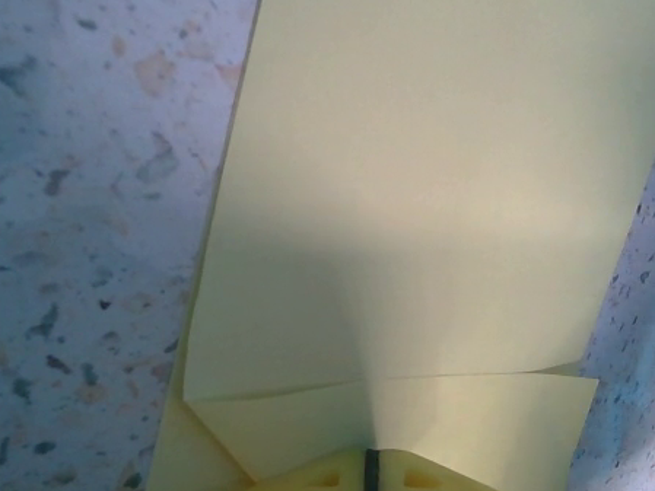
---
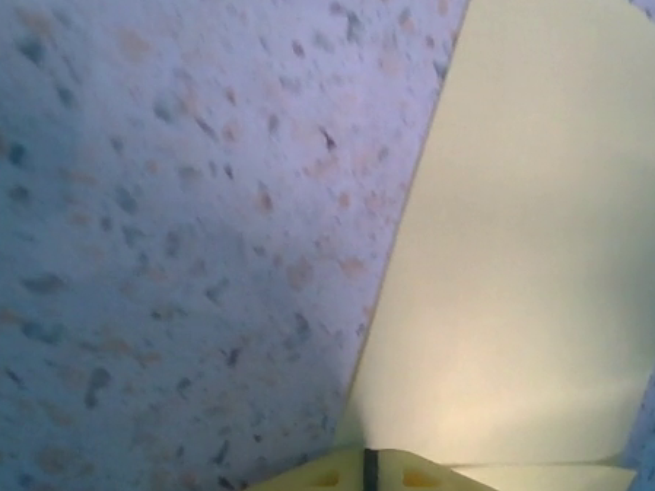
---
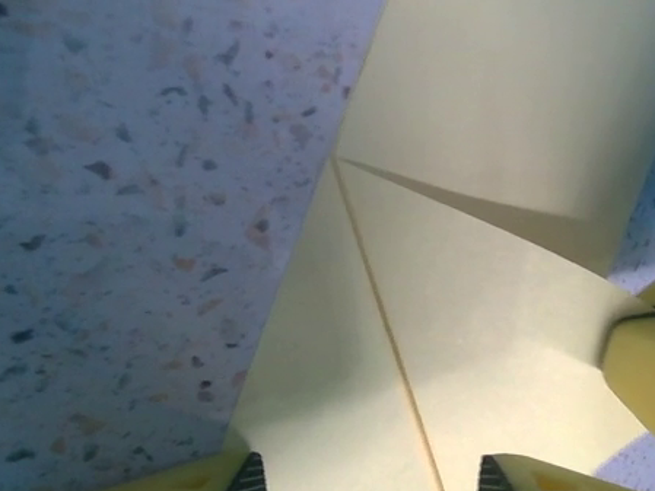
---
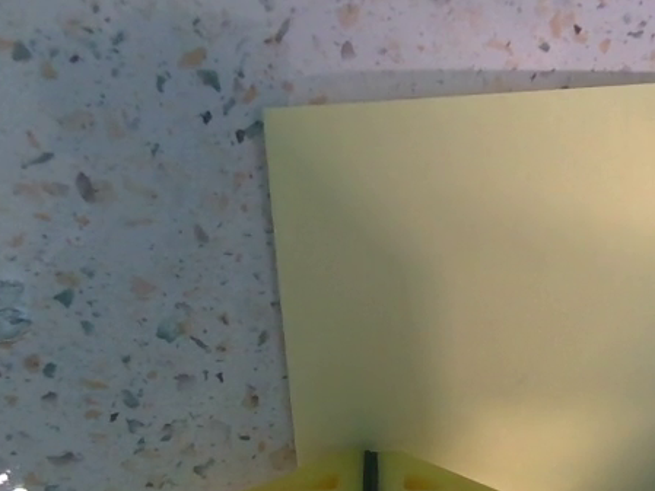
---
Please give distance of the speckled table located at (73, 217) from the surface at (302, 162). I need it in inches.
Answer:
1.2 inches
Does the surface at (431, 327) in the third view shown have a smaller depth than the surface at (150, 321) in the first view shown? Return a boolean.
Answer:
false
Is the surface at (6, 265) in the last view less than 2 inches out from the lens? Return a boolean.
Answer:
false
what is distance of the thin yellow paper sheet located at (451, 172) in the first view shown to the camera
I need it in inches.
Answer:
3.4 inches
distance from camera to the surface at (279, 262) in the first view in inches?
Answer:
2.9 inches
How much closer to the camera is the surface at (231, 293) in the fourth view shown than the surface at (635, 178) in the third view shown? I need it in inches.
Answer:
2.4 inches
